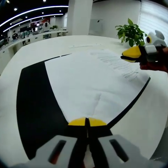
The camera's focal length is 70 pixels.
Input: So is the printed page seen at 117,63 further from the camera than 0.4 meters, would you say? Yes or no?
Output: no
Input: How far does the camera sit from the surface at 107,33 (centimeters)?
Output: approx. 235.3 centimeters
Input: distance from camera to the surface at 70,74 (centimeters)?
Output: approx. 21.1 centimeters
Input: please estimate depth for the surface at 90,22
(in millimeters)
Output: approx. 2613 millimeters
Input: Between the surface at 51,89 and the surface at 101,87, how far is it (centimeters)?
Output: approx. 12.2 centimeters
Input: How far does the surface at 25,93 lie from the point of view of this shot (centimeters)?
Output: approx. 15.0 centimeters
